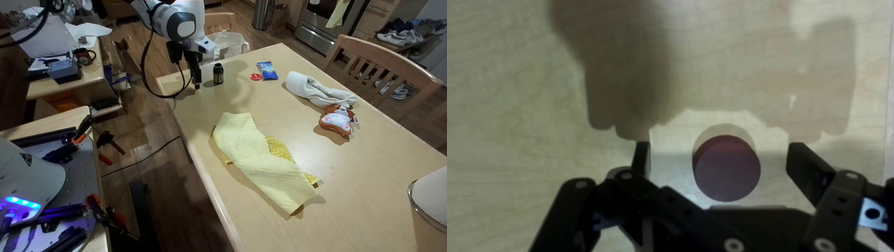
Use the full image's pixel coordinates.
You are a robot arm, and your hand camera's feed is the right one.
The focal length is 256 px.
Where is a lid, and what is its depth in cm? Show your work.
Position in the image: (727, 171)
Edge pixels: (703, 146), (750, 192)
Apparent size = sqrt((750 - 703)^2 + (192 - 146)^2) = 66 px
Real size: about 3.8 cm
Depth = focal length * real size / apparent size = 256 * 3.8 / 66 = 14.7 cm
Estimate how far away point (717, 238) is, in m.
0.072
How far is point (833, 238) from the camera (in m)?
0.072
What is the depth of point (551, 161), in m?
0.163
